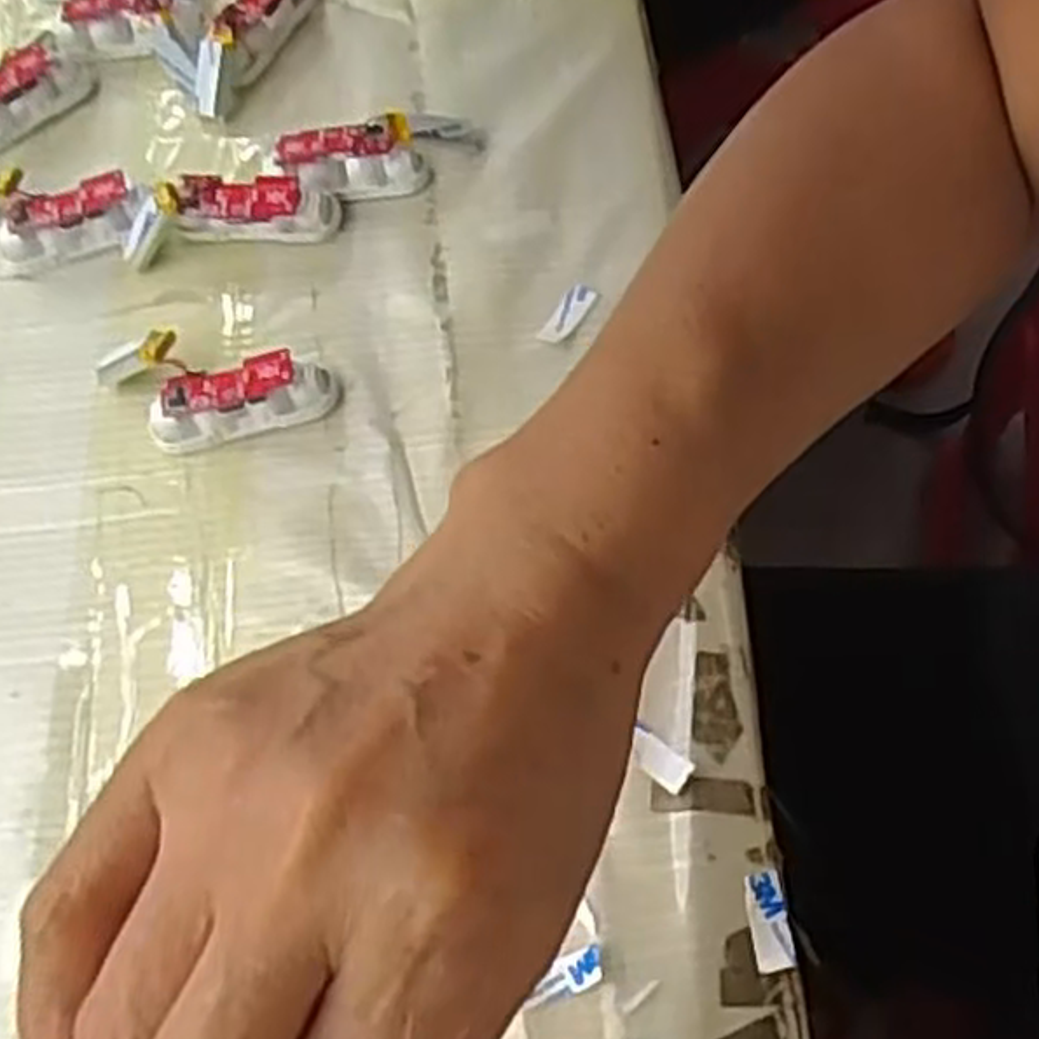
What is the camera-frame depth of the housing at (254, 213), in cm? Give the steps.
Edge pixels: (174, 209), (343, 209)
Real span parallel to the image plane ~ 6.2 cm
Span in the image = 343 - 174 = 169 px
Focal length ~ 1230 px
Depth = focal length * real span / span in the image = 1230 * 6.2 / 169 = 45.1 cm
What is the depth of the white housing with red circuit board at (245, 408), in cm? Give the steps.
Edge pixels: (147, 428), (340, 377)
Real span parallel to the image plane ~ 6.7 cm
Span in the image = sqrt((340 - 147)**2 + (428 - 377)**2) = 200 px
Depth = focal length * real span / span in the image = 1230 * 6.7 / 200 = 41.2 cm
